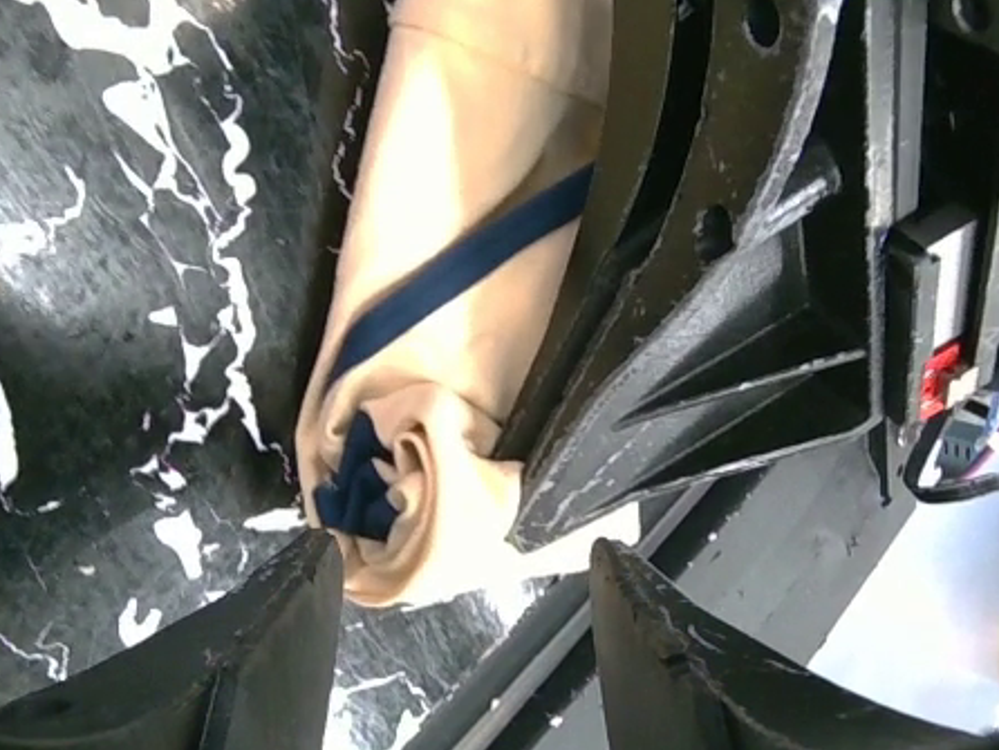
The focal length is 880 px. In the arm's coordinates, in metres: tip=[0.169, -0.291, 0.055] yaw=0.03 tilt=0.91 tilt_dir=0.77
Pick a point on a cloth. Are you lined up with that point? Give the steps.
Cloth: pixel (484, 128)
Going straight down, the gripper lands at: (408, 529)
Offset right in the picture ≈ 0.029 m
Offset up in the picture ≈ 0.071 m
Picture right, in the arm's axes = (cos(yaw), sin(yaw)) = (cos(0.03), sin(0.03)) = (1.000, 0.030)
Picture up, in the arm's axes = (-sin(yaw), cos(yaw)) = (-0.030, 1.000)
Move = offset right × picture right + offset up × picture up = 0.029 × (1.000, 0.030) + 0.071 × (-0.030, 1.000) = (0.027, 0.072) m
Target = tip + move = (0.169, -0.291) + (0.027, 0.072) = (0.196, -0.219) m
Distance to move = √(0.027² + 0.072²) = 0.077 m
Lined up (within 0.02 m)? 0.077 ≥ 0.02, so no
